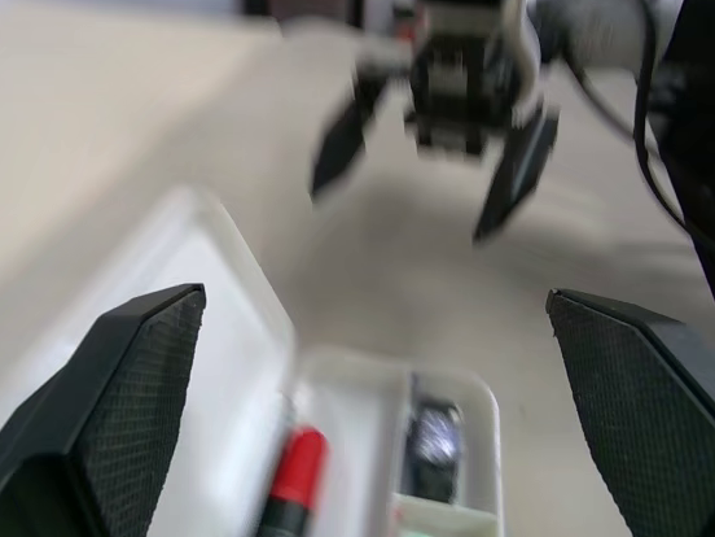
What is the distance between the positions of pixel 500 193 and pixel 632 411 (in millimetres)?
156

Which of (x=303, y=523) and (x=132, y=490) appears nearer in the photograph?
(x=132, y=490)

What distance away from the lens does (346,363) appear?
25.4 cm

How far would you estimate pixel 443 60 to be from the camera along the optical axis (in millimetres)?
247

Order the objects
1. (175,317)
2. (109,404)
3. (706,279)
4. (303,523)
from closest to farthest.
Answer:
(109,404)
(175,317)
(303,523)
(706,279)

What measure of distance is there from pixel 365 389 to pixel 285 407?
0.040 meters

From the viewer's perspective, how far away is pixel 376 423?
0.762ft

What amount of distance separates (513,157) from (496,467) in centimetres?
13.6

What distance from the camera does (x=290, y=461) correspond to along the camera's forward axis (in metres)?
0.209

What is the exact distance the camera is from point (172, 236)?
0.174 metres

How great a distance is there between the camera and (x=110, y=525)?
0.062 metres

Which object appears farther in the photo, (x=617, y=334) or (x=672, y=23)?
(x=672, y=23)

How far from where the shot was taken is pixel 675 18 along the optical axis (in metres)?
0.244

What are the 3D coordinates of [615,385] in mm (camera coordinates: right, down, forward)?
(40, 18, 79)

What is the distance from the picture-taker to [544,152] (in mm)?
237

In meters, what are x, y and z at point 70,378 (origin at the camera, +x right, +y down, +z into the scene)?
(-0.036, 0.014, 0.063)

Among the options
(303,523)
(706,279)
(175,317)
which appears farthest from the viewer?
(706,279)

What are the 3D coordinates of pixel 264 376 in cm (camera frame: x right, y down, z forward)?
(-4.1, 4.8, 22.6)

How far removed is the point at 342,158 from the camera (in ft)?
0.862

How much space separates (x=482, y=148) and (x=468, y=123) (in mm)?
16

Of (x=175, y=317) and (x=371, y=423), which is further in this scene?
(x=371, y=423)

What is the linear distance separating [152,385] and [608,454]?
0.071 meters

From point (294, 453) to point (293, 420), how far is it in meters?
0.019
